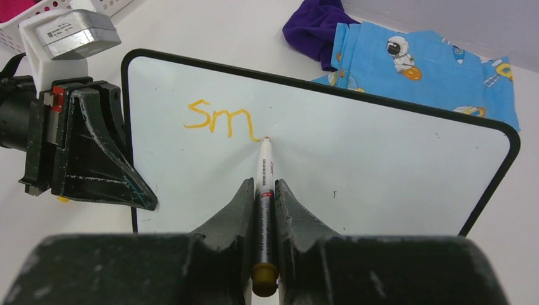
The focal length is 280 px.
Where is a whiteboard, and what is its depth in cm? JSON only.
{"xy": [391, 165], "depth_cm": 18.3}
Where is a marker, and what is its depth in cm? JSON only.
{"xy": [264, 271], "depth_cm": 8.6}
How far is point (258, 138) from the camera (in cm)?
20.7
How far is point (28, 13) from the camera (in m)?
0.383
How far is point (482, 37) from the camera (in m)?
0.498
